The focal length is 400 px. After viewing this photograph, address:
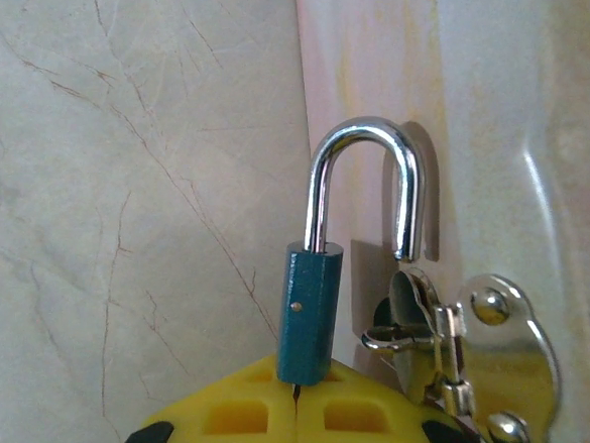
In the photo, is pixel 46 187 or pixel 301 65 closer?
pixel 46 187

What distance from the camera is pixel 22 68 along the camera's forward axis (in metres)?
0.107

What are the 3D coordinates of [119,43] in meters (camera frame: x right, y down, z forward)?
(-0.051, -0.052, 0.115)

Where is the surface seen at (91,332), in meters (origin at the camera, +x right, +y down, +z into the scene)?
(-0.055, 0.030, 0.105)

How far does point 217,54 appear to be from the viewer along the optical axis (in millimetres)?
122

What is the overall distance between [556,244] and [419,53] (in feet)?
0.131

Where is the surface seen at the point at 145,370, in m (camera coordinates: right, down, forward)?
(-0.041, 0.041, 0.108)

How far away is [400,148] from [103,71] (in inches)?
3.56

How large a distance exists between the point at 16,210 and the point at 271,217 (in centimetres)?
6.9

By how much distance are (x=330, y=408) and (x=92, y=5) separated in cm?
12.3

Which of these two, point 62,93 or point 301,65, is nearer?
point 62,93

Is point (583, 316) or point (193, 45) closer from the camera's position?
point (583, 316)

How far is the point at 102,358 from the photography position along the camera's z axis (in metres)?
0.105

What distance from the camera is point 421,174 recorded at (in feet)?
0.220

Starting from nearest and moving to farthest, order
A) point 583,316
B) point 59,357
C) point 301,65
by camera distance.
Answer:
point 583,316 < point 59,357 < point 301,65

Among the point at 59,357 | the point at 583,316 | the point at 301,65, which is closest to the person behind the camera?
the point at 583,316

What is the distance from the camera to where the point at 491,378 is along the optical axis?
2.09 inches

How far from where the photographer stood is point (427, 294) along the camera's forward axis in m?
0.067

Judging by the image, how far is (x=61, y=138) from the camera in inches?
4.25

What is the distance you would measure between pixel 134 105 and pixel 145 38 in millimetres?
21

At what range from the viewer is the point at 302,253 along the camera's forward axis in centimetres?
7.3

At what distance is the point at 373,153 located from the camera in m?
0.093

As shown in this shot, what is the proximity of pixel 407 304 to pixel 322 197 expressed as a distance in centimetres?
2.5
